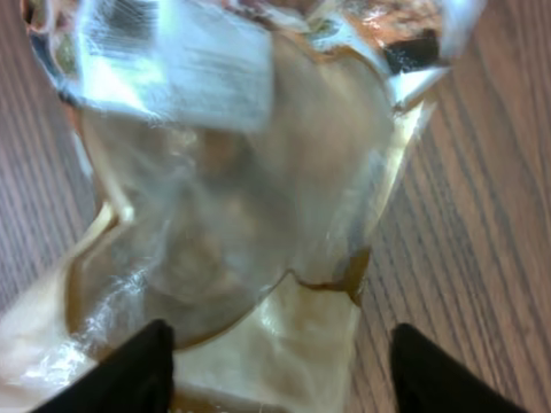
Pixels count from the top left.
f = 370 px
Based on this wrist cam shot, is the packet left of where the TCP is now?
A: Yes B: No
A: Yes
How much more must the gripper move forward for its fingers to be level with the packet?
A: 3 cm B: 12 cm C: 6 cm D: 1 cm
C: 6 cm
